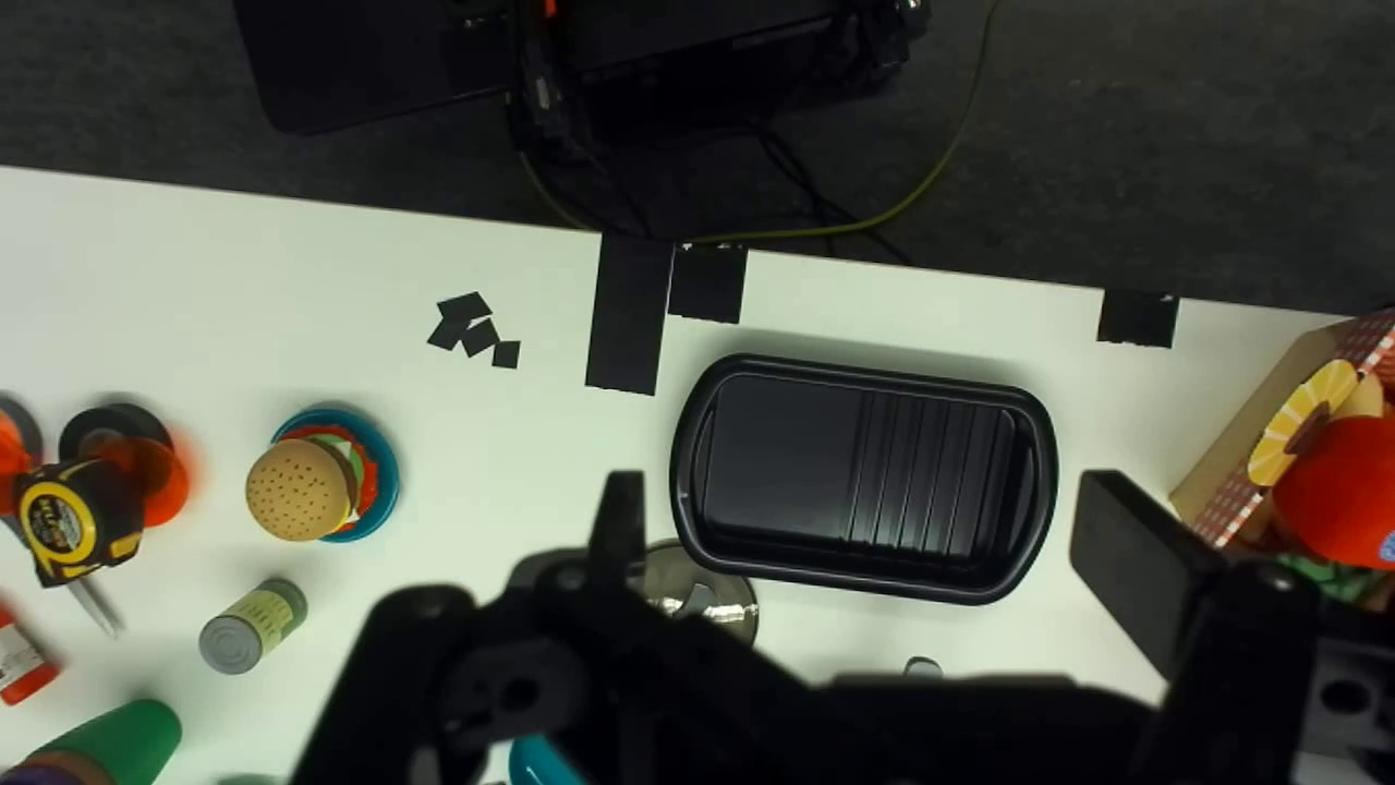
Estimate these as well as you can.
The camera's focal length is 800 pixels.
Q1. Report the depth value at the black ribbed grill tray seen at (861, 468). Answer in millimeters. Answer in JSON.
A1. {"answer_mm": 556}

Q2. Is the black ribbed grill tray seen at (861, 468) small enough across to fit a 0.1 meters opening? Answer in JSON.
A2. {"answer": false}

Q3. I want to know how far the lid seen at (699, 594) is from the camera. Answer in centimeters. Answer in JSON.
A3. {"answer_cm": 58.1}

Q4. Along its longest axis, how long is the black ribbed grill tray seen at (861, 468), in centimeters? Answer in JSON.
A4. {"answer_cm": 25.7}

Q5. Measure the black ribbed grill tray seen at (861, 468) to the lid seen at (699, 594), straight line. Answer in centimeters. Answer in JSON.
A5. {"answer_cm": 14.9}

